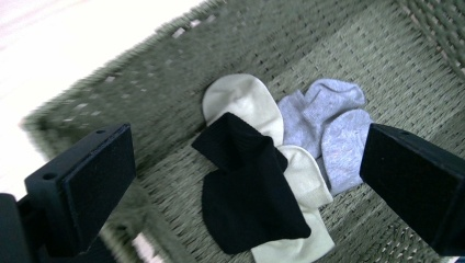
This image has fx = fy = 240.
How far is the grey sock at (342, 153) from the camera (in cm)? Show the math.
Real size: about 8.3 cm
Edge pixels: (336, 192), (350, 110)
Apparent size = sqrt((350 - 336)^2 + (192 - 110)^2) = 83 px
Depth = focal length * real size / apparent size = 240 * 8.3 / 83 = 24.0 cm
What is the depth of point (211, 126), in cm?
21.9
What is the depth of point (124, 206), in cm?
16.1
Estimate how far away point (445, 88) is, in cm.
28.4
